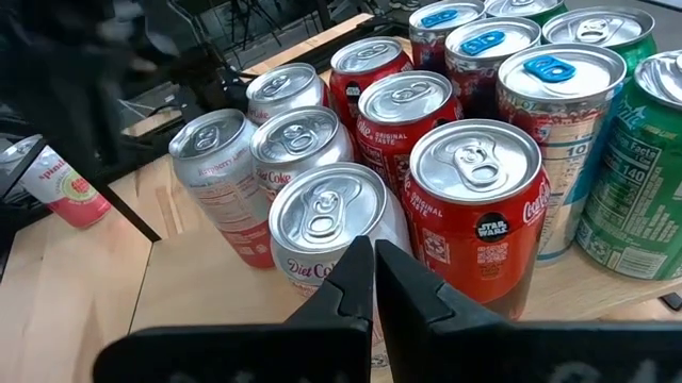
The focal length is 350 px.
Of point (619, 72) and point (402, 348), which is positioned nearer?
point (402, 348)

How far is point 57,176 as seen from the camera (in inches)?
16.77

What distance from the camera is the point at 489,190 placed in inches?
5.41

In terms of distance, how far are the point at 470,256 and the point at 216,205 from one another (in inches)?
6.36

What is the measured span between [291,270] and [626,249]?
0.622 ft

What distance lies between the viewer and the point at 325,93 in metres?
0.248

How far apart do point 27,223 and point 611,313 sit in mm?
730

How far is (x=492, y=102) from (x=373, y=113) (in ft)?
0.228

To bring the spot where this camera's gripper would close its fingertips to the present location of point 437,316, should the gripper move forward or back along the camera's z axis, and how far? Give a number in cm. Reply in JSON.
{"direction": "back", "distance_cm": 4.9}

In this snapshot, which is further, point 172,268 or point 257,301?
point 172,268

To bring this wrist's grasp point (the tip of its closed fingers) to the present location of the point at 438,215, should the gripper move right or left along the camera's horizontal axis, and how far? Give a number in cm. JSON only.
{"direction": "right", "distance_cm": 2.7}

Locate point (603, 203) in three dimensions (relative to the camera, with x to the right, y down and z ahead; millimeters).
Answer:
(145, 7, 194)

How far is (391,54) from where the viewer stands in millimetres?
242

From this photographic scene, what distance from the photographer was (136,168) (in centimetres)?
56.4

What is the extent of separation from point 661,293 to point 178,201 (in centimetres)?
50.0

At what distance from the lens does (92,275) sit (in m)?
0.410

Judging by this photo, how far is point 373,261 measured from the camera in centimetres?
8.7

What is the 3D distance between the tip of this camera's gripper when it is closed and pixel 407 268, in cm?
2.9

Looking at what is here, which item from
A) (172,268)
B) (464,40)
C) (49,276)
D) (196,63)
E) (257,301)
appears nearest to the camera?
(464,40)

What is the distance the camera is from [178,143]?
0.231 m

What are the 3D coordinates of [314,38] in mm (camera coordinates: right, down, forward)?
(-74, -339, 761)

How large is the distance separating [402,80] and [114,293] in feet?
1.255

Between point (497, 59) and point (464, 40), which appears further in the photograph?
point (464, 40)

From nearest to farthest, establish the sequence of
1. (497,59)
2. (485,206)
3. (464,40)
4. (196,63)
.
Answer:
(485,206)
(497,59)
(464,40)
(196,63)

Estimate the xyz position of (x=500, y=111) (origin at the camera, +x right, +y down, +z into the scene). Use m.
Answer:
(0.075, -0.040, 0.170)

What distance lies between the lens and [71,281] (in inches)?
16.19

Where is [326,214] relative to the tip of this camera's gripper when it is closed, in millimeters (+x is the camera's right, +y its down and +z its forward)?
(-20, -9, 40)
